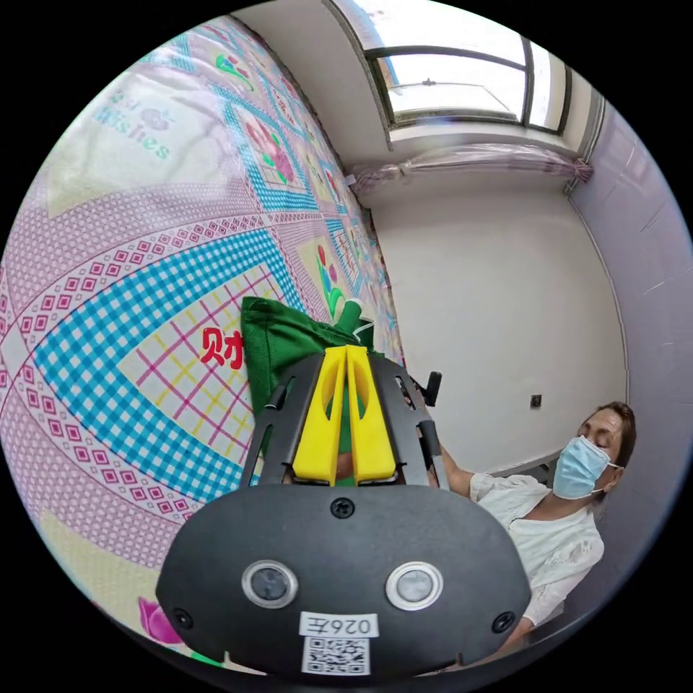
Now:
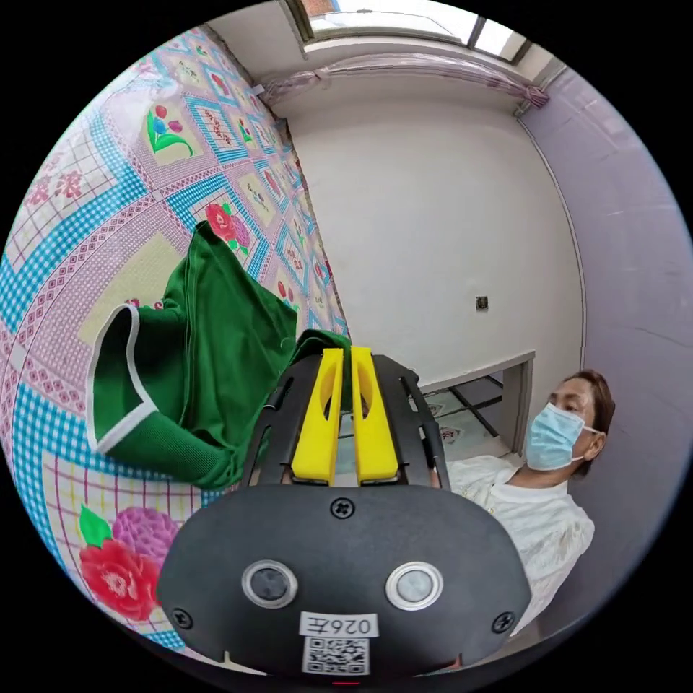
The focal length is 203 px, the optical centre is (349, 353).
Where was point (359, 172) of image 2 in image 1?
[435, 269]
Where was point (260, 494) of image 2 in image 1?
on the gripper
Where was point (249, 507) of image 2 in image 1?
on the gripper
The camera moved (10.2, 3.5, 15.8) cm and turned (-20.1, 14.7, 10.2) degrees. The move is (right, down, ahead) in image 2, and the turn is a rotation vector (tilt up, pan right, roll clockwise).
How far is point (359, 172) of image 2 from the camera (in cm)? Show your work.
Match in image 1: (435, 269)
Lens distortion: too large to triangulate
Estimated depth: about 116.4 cm
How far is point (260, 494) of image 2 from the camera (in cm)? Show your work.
Match in image 1: it moves with the camera, so can't triangulate
Estimated depth: about 4.8 cm
